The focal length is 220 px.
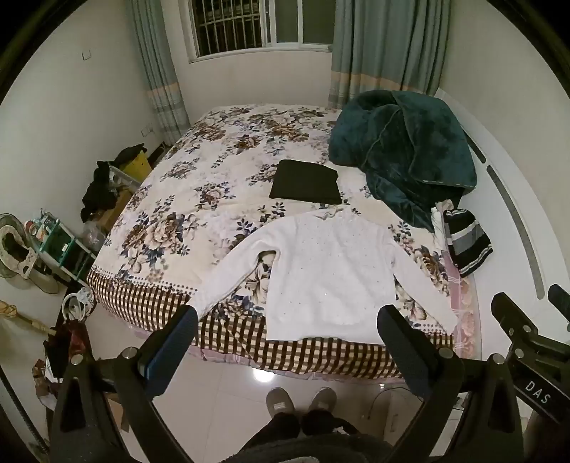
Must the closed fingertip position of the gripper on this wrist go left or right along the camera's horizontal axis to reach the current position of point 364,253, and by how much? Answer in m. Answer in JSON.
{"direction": "right", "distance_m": 0.290}

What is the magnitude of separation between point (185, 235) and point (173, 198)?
263 mm

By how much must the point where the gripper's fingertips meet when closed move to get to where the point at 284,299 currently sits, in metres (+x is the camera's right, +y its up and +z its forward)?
(-0.005, -0.150, 0.550)

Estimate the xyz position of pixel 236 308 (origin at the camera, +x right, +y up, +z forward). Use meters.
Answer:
(-0.158, -0.216, 0.673)

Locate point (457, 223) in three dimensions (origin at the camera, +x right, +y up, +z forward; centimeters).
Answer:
(75.9, 8.1, 74.4)

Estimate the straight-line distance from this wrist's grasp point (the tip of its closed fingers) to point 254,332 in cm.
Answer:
56.4

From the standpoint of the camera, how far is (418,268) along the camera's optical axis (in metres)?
0.718

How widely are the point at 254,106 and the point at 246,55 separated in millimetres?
514

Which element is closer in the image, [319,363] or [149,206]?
[319,363]

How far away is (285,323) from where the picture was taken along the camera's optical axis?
2.098ft

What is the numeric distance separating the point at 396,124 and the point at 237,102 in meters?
1.453

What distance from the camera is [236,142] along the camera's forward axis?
118.8cm

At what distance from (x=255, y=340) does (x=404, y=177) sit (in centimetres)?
91.1

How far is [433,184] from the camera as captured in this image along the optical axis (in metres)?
0.832

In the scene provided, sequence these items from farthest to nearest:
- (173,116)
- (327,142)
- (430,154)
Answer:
(173,116)
(327,142)
(430,154)

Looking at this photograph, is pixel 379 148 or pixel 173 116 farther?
pixel 173 116

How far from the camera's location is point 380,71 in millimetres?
1160

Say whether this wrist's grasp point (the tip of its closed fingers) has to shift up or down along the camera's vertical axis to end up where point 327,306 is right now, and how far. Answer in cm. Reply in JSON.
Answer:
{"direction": "down", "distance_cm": 17.1}

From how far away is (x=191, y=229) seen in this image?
84.1 cm

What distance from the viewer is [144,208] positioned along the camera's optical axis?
3.044ft

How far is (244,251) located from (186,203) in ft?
1.309

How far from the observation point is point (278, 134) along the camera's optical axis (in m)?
1.211

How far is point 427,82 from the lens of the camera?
105.6 centimetres

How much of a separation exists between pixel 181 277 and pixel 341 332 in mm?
575

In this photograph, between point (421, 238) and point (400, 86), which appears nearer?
point (421, 238)

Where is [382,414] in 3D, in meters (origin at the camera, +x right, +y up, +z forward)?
(0.517, -0.925, 0.810)

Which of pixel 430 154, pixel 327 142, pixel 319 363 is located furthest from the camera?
pixel 327 142
